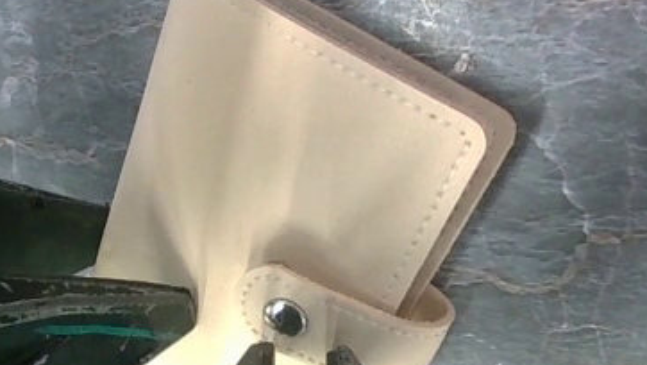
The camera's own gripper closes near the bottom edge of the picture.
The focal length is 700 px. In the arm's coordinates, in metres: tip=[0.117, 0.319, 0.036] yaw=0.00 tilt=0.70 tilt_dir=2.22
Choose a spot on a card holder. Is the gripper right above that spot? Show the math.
Card holder: pixel (308, 169)
Spot straight below the gripper: (315, 346)
Error right in the picture: about -0.002 m
Error up in the picture: about 0.039 m
Picture right, in the arm's axes = (cos(yaw), sin(yaw)) = (cos(0.00), sin(0.00)) = (1.000, 0.000)
Picture up, in the arm's axes = (-sin(yaw), cos(yaw)) = (0.000, 1.000)
Move = error right * picture right + error up * picture up = -0.002 * (1.000, 0.000) + 0.039 * (0.000, 1.000) = (-0.002, 0.039) m
Goal = tip + move = (0.117, 0.319) + (-0.002, 0.039) = (0.115, 0.358) m
Distance to move = sqrt((-0.002)^2 + 0.039^2) = 0.039 m
Lined up (within 0.02 m)? 0.039 >= 0.02, so no
